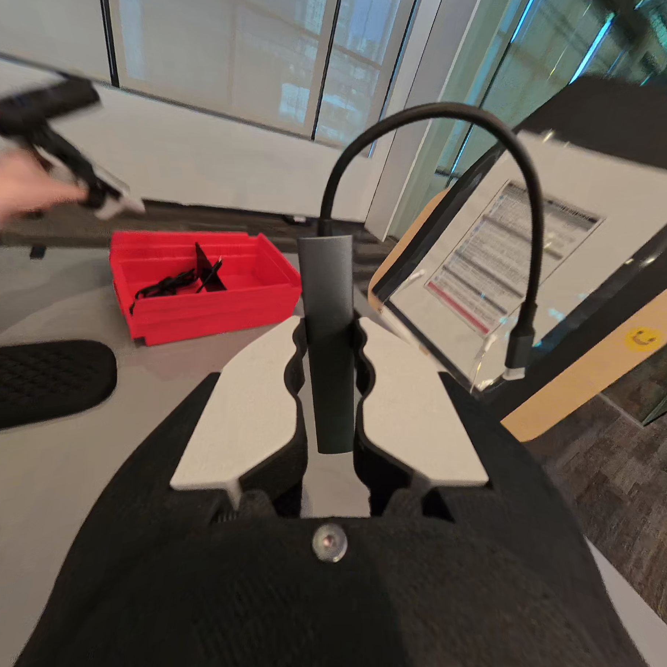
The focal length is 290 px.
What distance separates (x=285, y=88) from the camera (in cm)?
251.0

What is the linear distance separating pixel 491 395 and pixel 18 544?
511 mm

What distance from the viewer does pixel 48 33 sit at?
1.77 m

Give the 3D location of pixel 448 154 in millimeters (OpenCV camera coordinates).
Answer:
(1476, -2296, 3806)

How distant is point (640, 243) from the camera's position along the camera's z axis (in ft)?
0.97

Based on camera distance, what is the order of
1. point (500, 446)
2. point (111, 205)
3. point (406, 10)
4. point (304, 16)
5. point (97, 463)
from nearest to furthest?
point (500, 446) < point (97, 463) < point (111, 205) < point (304, 16) < point (406, 10)

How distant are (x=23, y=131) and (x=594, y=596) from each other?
58.4 centimetres

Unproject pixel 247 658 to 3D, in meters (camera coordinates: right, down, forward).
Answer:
(-0.011, 0.043, 0.038)

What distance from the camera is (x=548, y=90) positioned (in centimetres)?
393.5

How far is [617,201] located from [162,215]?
2817mm

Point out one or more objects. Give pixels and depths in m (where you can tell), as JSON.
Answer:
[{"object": "grey table", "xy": [78, 498], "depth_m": 0.305}, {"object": "cables", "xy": [166, 284]}, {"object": "bin", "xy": [211, 316], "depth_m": 0.498}, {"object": "dark grey hub", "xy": [327, 338], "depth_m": 0.129}, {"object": "clear sign stand", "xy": [488, 274]}]

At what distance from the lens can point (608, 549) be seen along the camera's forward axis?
1.22 metres

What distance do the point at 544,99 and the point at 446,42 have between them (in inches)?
95.06

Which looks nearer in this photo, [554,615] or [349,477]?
[554,615]

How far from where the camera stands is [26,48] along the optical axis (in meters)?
1.76

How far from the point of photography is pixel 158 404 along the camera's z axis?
1.340 feet

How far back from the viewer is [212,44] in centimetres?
213.3

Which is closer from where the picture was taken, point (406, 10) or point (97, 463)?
point (97, 463)
